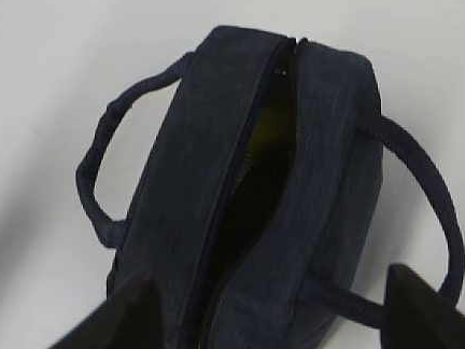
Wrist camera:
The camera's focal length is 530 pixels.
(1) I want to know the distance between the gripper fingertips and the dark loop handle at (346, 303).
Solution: About 193 mm.
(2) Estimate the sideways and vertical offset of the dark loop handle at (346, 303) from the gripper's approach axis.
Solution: It's 48 mm right and 112 mm down in the gripper's frame.
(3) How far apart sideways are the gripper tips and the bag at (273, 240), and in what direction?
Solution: About 6 mm right.
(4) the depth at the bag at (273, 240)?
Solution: The bag at (273, 240) sits about 298 mm away.
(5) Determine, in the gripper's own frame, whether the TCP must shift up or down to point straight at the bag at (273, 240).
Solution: In the gripper's frame, pointing straight at the bag at (273, 240) requires the gripper to move down.
